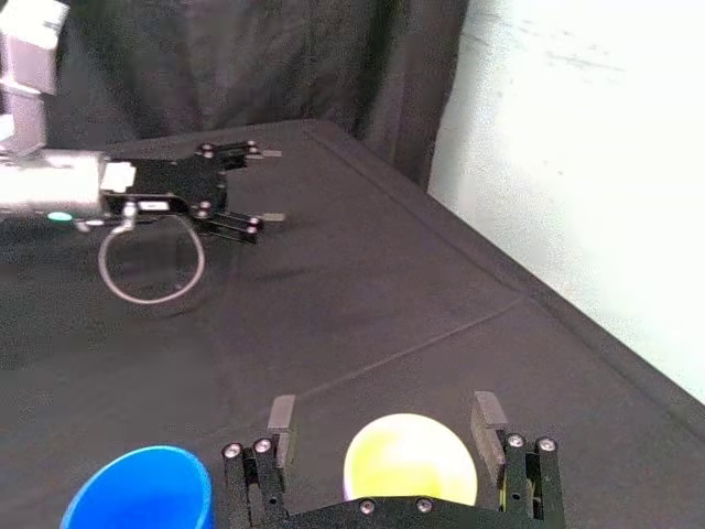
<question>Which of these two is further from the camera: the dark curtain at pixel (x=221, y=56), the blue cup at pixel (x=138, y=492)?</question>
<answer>the dark curtain</answer>
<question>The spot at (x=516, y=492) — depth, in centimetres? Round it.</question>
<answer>14 cm</answer>
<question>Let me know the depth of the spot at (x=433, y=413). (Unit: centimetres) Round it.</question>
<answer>34 cm</answer>
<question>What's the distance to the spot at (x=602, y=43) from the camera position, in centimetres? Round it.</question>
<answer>61 cm</answer>
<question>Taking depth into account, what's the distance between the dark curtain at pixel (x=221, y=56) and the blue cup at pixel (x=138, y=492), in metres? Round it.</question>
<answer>0.68 m</answer>
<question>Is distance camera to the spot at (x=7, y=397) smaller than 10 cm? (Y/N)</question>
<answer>N</answer>
